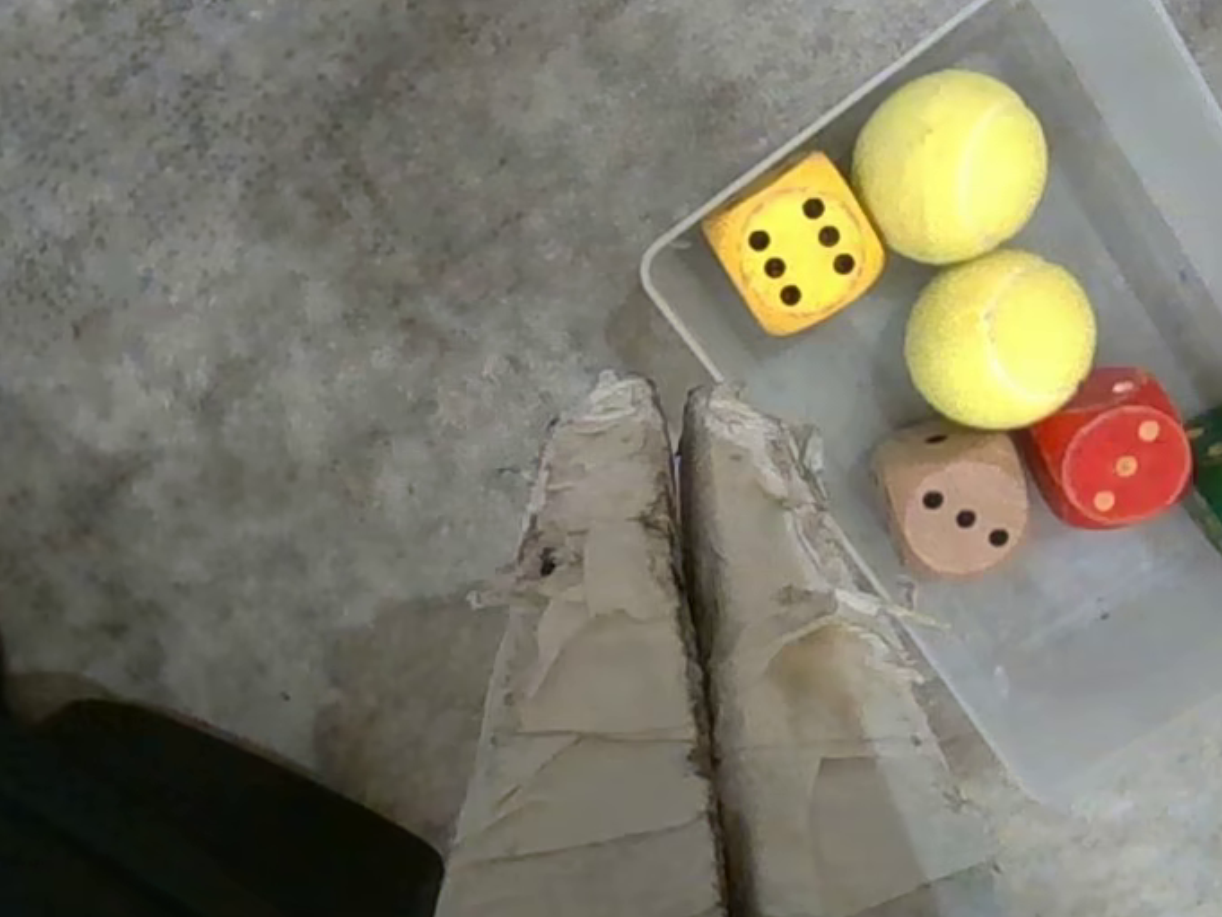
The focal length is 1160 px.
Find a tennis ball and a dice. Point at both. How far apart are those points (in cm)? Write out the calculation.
Tennis ball: pixel (953, 135), depth ≈ 36.6 cm
Dice: pixel (794, 239), depth ≈ 39.1 cm
Offset in the image plane ≈ 5.4 cm
Depth offset = 39.1 − 36.6 = 2.5 cm
Distance = √(offset in the image plane² + depth offset²) = √(5.4² + 2.5²) = 6.0 cm
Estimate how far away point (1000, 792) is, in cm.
52.0
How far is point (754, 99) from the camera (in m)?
0.427
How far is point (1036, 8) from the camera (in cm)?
39.6
